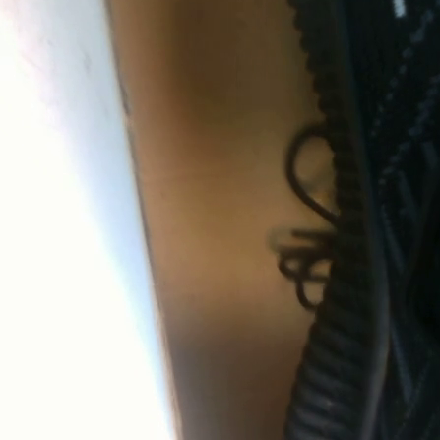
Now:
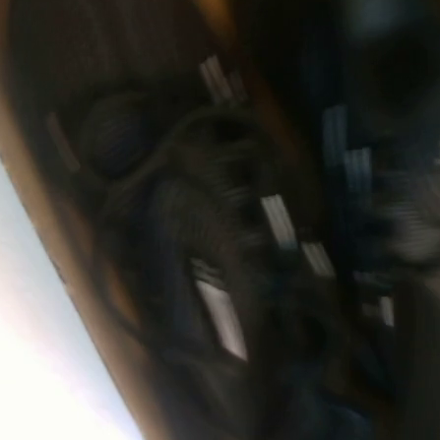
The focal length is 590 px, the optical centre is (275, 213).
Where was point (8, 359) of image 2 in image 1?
out of view
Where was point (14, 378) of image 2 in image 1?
out of view
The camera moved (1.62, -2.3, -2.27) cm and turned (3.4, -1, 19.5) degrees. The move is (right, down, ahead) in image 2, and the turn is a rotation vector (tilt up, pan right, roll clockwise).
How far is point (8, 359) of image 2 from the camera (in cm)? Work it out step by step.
Match in image 1: out of view, so can't triangulate
Depth: about 28.3 cm
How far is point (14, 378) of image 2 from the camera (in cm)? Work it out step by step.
Match in image 1: out of view, so can't triangulate
Depth: about 28.4 cm
